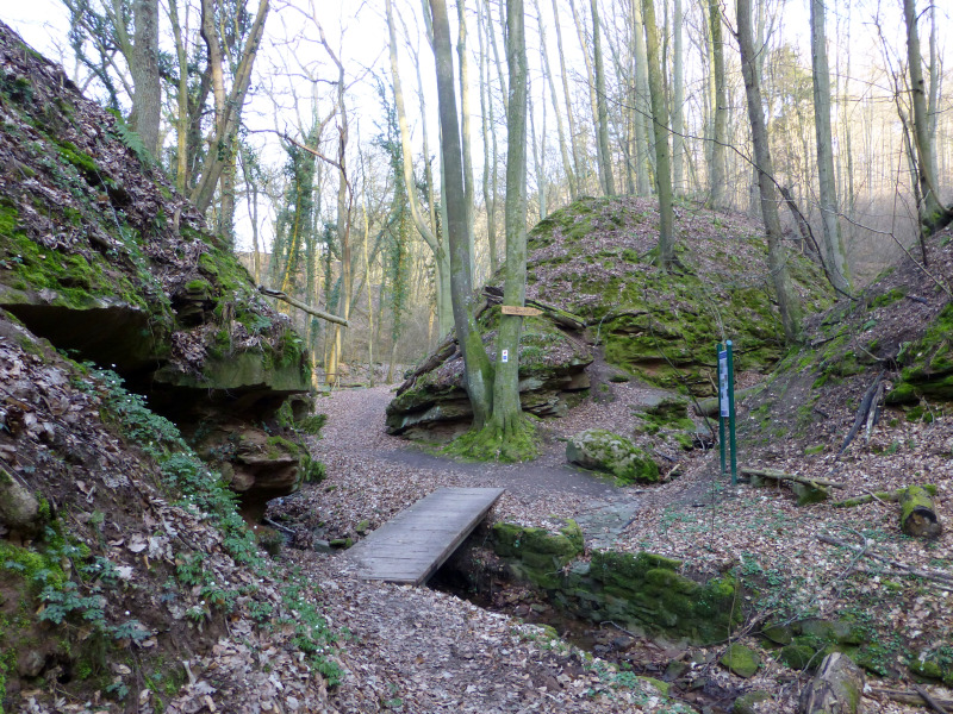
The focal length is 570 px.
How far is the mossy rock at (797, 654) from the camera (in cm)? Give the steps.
Edge pixels: (780, 655), (818, 655)
Physical span ≈ 29.5 cm
Span in the image = 818 − 780 = 38 px
Depth = focal length × physical span ÷ span in the image = 570 × 29.5 ÷ 38 = 442.5 cm
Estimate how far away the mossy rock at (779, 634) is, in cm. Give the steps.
Edge pixels: (762, 628), (792, 637)
Physical span ≈ 25.9 cm
Span in the image = √((792 − 762)² + (637 − 628)²) = 31 px
Depth = focal length × physical span ÷ span in the image = 570 × 25.9 ÷ 31 = 476.2 cm
